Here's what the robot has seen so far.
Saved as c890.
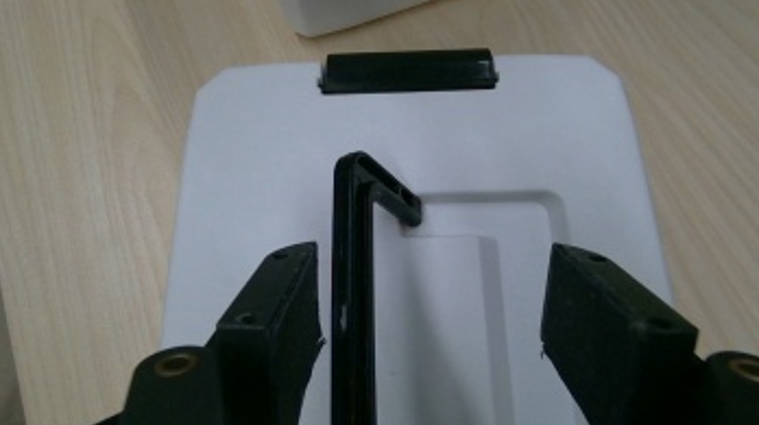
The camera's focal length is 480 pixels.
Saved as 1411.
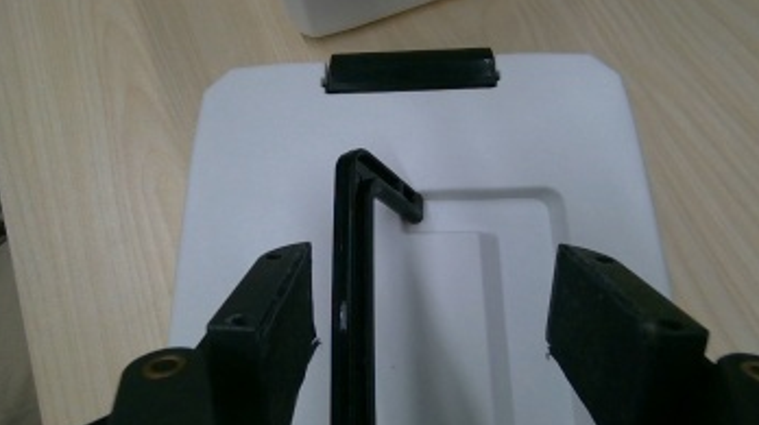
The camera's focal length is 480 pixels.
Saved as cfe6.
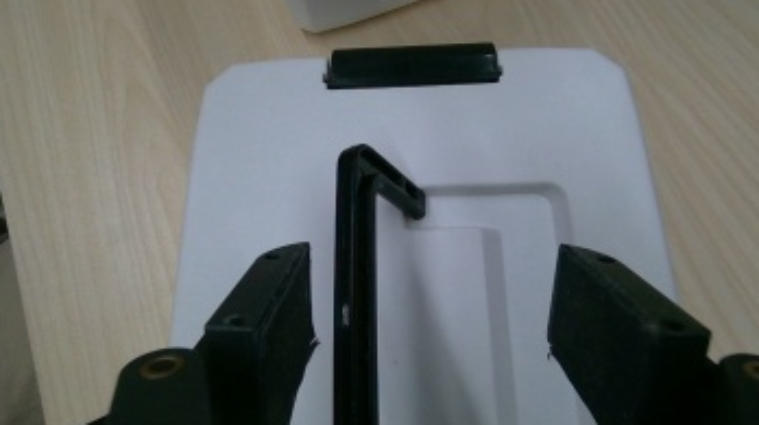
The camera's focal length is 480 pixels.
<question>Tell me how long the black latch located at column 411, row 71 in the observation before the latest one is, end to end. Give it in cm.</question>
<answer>6.8 cm.</answer>
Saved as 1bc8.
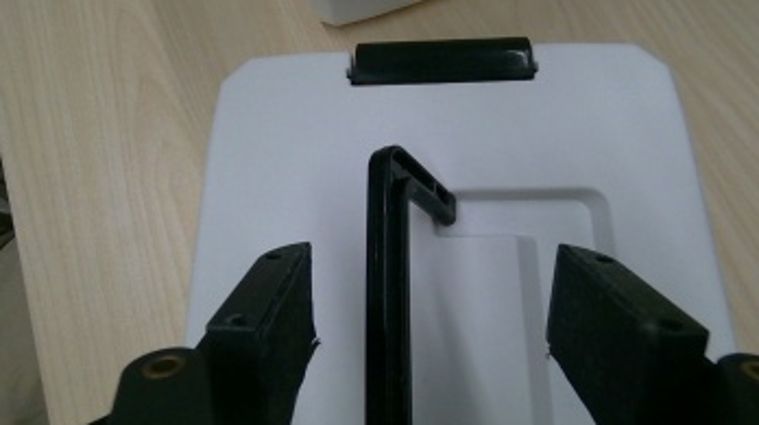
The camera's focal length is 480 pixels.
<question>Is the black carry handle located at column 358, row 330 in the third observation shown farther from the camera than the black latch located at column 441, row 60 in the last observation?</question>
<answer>Nope.</answer>
